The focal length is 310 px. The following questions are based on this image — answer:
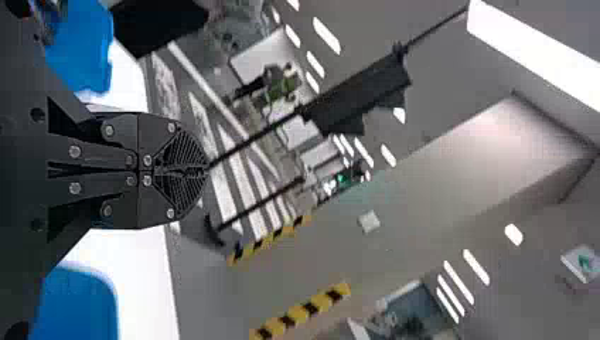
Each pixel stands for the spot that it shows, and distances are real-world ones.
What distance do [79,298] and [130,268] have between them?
0.170 meters

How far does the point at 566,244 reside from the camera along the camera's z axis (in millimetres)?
2881

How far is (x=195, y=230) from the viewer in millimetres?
2373

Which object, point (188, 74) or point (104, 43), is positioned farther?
point (188, 74)

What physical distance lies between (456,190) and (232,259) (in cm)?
181.3

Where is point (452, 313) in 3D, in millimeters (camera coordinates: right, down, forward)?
(4788, 4722, 9915)

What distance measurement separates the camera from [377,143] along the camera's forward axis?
7684 mm

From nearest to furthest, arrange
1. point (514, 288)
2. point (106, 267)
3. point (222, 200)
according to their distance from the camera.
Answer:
point (106, 267)
point (222, 200)
point (514, 288)

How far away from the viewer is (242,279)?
240.3 centimetres

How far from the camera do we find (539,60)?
1.994 m

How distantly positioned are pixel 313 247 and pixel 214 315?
0.827 metres

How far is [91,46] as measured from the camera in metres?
0.548

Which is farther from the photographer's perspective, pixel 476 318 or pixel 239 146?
pixel 476 318

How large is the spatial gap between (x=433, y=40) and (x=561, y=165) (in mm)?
1747

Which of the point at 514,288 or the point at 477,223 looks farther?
the point at 514,288

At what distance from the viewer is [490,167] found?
7.163 feet

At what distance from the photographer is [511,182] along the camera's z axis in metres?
2.081

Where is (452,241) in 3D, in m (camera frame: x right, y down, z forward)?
(1.084, 0.537, 2.251)

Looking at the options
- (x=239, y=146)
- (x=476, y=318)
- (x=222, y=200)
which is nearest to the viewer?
(x=239, y=146)

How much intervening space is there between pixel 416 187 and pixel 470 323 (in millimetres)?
9148

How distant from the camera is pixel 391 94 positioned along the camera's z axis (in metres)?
2.054

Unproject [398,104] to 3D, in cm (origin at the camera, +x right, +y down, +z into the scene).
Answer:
(65.8, -45.4, 216.1)

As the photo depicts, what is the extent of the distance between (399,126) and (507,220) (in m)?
3.354
